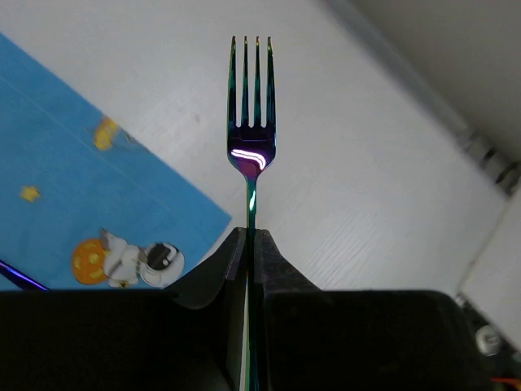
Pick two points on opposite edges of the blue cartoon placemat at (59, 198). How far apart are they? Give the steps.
Physical size ≈ 13.2 cm
Edges: (9, 263), (117, 125)
Size in the image = √((117 - 9)² + (263 - 125)²) = 175 px
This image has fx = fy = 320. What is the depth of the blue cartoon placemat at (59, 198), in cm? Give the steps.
Depth = focal length × physical size / size in the image = 320 × 13.2 / 175 = 24.1 cm
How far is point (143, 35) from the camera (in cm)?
28.4
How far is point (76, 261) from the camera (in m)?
0.246
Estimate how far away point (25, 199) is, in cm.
24.2
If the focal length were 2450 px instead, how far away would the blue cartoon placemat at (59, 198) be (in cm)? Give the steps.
Depth = focal length × physical size / size in the image = 2450 × 13.2 / 175 = 184.8 cm
